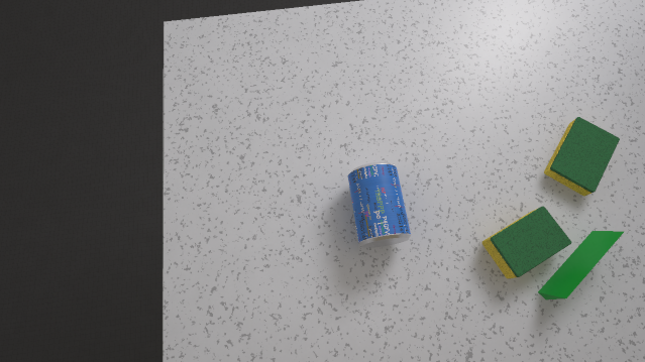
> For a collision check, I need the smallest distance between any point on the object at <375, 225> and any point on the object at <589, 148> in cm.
24.0
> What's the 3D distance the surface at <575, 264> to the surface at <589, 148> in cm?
18.6
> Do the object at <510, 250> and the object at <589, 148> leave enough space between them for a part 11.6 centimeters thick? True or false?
false
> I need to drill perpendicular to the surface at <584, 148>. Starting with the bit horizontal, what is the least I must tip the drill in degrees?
90
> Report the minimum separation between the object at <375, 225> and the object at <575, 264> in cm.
20.3
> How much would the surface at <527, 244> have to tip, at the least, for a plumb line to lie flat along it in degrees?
90
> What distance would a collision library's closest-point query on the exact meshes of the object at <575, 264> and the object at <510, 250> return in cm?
2.1
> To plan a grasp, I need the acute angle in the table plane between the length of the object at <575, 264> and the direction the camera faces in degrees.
49
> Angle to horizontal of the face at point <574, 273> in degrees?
75
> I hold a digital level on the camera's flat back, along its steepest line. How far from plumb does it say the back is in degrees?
72
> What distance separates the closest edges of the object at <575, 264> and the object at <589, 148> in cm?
5.4
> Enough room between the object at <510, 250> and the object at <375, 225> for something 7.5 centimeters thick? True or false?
true
